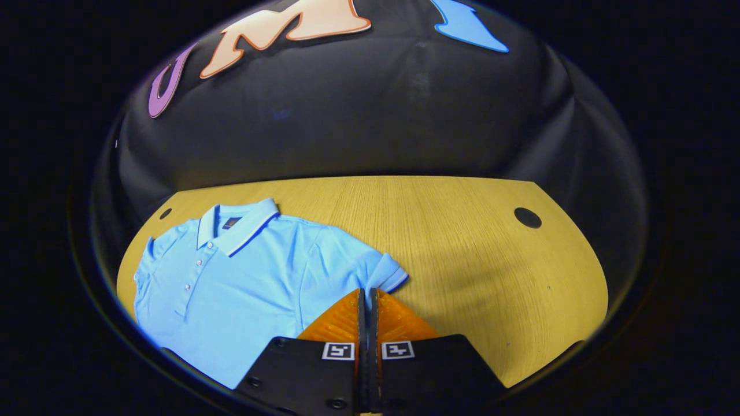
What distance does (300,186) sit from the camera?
1.127 ft

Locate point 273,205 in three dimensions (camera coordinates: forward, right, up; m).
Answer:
(0.284, -0.165, 0.014)

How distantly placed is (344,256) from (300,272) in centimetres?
5.4

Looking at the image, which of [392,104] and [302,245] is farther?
[392,104]

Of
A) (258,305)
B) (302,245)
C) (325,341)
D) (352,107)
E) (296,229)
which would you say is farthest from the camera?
(352,107)

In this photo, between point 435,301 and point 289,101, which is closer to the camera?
point 435,301

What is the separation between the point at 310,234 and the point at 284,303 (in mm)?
108

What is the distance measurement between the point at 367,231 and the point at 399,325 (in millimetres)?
157

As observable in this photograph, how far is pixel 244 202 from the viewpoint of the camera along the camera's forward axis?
12.41 inches

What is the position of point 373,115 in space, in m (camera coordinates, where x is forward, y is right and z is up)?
(0.280, 0.005, 0.193)

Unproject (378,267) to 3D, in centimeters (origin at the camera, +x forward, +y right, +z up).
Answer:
(17.0, 0.8, -5.9)

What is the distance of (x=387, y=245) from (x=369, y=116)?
245 mm

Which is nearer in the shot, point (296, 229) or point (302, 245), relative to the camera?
point (302, 245)

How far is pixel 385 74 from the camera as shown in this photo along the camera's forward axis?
224 mm

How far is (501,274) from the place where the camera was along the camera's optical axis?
0.164m

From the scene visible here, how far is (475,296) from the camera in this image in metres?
0.148

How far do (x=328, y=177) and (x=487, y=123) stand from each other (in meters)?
0.356

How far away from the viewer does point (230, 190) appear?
1.174 feet

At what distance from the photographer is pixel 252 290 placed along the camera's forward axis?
15.9 cm

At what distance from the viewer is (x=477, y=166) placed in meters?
0.347

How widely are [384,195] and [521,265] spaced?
0.797 ft

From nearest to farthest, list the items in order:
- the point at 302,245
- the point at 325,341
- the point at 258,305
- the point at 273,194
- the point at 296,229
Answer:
the point at 325,341, the point at 258,305, the point at 302,245, the point at 296,229, the point at 273,194

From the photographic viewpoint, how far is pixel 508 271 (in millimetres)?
165
